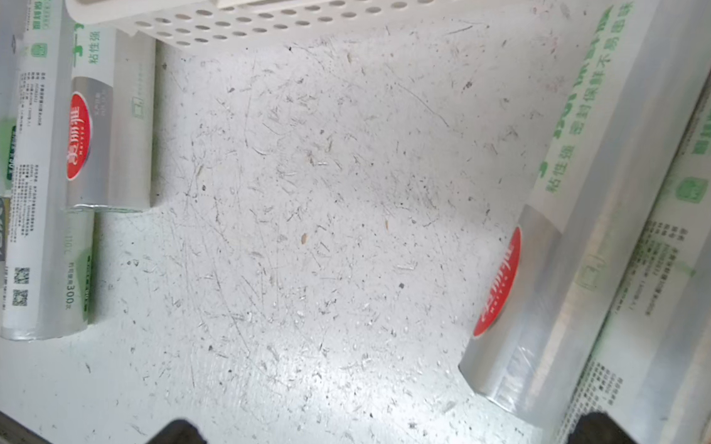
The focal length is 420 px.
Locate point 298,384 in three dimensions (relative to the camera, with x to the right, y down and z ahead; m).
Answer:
(-0.034, 0.092, 0.260)

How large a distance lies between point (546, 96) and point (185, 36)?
0.710ft

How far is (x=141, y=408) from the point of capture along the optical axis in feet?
0.991

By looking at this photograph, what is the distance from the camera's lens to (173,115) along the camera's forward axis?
30.3 centimetres

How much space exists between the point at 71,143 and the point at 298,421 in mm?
215

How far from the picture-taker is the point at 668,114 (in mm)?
166

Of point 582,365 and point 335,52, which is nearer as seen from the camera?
point 582,365

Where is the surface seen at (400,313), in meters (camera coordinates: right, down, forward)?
(0.026, 0.048, 0.239)

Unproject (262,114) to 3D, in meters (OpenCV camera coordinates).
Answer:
(-0.060, -0.066, 0.276)

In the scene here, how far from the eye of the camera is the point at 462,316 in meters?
0.226

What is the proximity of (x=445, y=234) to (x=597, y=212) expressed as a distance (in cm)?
8.0

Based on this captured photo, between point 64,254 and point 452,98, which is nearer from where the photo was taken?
point 452,98

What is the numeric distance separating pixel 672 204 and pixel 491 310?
8.4 cm

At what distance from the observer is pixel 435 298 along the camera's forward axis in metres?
0.232

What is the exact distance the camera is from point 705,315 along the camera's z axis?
0.156m

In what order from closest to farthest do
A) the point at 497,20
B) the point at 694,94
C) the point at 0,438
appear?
the point at 694,94
the point at 497,20
the point at 0,438

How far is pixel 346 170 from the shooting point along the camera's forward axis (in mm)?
253

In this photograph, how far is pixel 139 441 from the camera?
0.303 meters

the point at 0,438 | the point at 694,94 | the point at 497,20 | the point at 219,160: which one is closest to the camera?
the point at 694,94

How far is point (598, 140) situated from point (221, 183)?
0.222 m

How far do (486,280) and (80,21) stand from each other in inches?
10.37

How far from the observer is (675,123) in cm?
16.7

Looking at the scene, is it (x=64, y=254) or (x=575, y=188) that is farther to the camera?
(x=64, y=254)
